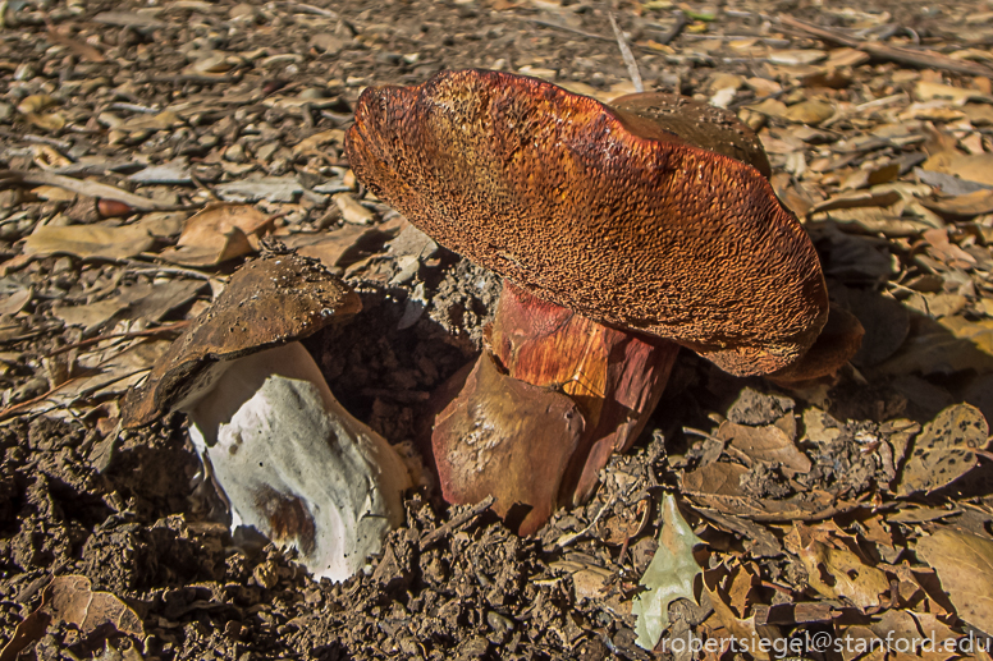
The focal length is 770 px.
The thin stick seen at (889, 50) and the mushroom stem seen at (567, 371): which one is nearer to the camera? The mushroom stem
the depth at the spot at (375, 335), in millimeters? ~262 mm
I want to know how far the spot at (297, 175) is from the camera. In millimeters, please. ~324 mm
